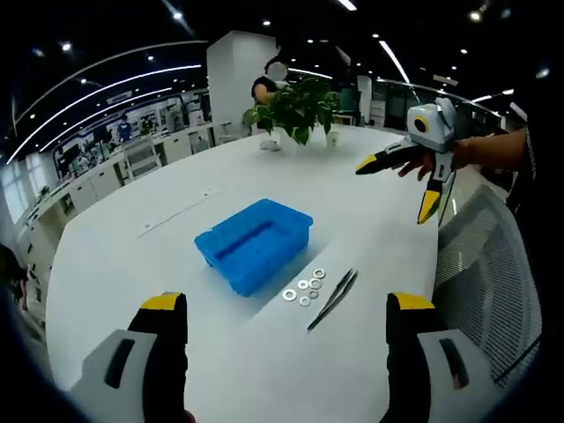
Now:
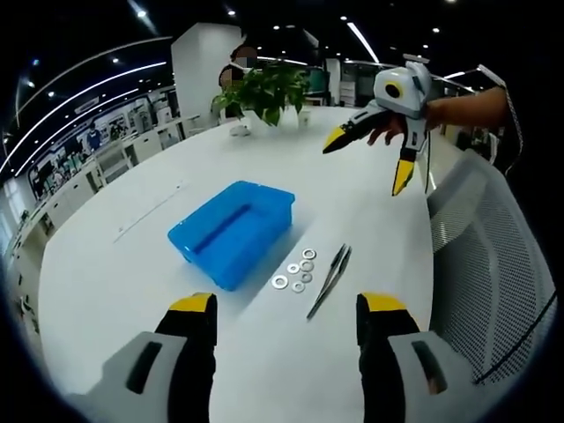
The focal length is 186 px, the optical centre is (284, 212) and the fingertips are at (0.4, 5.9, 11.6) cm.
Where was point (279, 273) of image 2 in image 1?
[290, 287]
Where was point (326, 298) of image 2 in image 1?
[328, 314]
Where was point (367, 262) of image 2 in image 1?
[374, 285]
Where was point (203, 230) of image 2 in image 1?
[227, 239]
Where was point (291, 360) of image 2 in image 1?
[288, 363]
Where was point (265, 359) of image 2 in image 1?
[266, 359]
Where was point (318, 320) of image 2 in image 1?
[318, 332]
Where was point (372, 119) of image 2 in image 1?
[405, 151]
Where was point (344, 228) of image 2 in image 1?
[357, 253]
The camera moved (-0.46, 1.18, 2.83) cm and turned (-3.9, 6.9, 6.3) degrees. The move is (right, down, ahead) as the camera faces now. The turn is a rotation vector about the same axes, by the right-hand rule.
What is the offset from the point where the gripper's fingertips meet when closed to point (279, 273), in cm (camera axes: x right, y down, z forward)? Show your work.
In image 1: (290, 287)
Lens distortion: small
Corrected for the turn = (290, 287) rotated by (3.9, -6.9, -6.3) degrees = (275, 273)
Shift in x = 275 - 279 = -4 px, too small to triangulate
Depth by eye ~ 23.3 cm
Right of the camera ~ -0.7 cm
Down from the camera ~ 7.9 cm
Offset = (right, down, depth) - fingertips = (-0.7, 7.9, 23.3) - (0.4, 5.9, 11.6) = (-1.1, 2.0, 11.7) cm
Between the fingers? no
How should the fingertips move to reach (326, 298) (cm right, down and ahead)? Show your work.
In image 1: (328, 314)
Lens distortion: too large to triangulate
Depth by eye ~ 19.8 cm
Right of the camera ~ 4.9 cm
Down from the camera ~ 10.0 cm
Offset = (right, down, depth) - fingertips = (4.9, 10.0, 19.8) - (0.4, 5.9, 11.6) = (4.5, 4.1, 8.2) cm
Between the fingers? no
